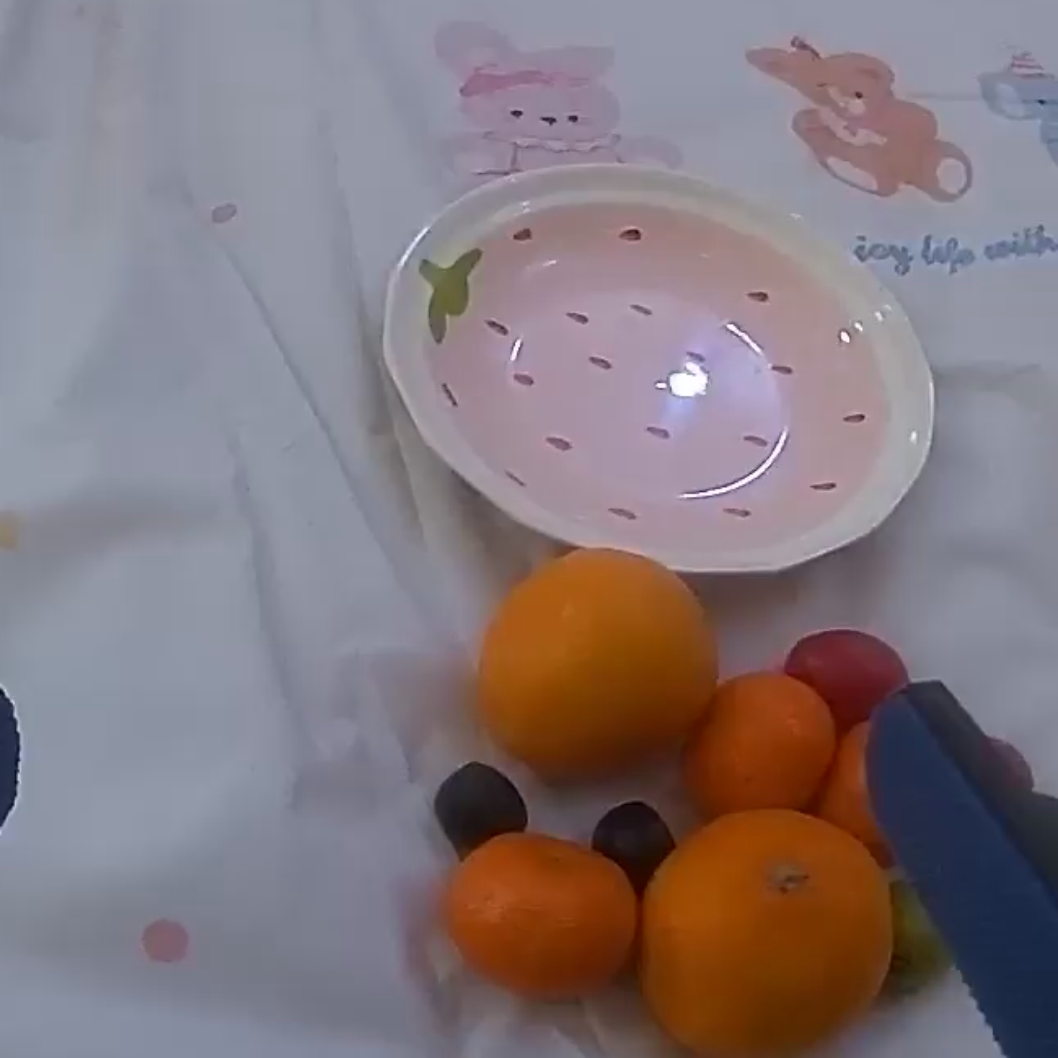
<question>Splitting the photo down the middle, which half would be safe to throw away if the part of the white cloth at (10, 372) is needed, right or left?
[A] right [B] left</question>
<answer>A</answer>
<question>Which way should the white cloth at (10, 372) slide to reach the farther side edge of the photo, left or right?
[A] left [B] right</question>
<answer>B</answer>
